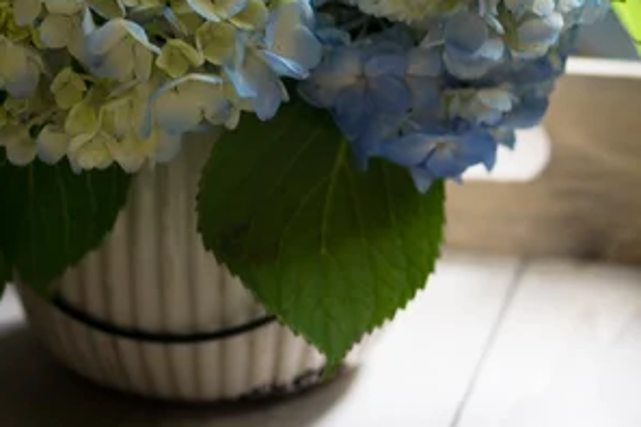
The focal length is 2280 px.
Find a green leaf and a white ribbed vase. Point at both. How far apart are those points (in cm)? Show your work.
Green leaf: at (318, 227), depth ≈ 77.0 cm
White ribbed vase: at (169, 307), depth ≈ 80.9 cm
Offset in the image plane ≈ 5.9 cm
Depth offset = 80.9 − 77.0 = 3.9 cm
Total distance = √(offset in the image plane² + depth offset²) = √(5.9² + 3.9²) = 7.1 cm
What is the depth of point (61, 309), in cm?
83.0
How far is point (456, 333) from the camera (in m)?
0.914
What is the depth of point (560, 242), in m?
0.985
